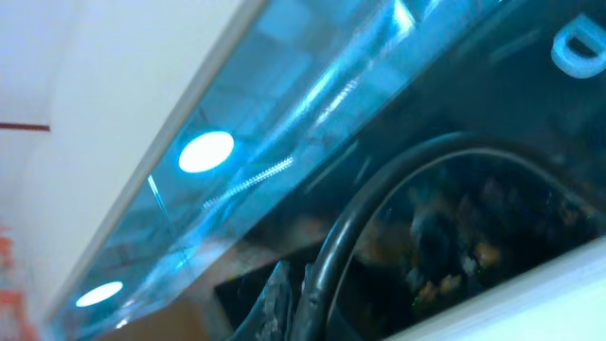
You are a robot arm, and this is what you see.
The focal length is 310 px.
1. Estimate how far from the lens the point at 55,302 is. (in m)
Around 1.77 meters.
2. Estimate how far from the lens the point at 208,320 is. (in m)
Around 1.03 meters.
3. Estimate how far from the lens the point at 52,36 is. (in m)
Around 1.28 meters.
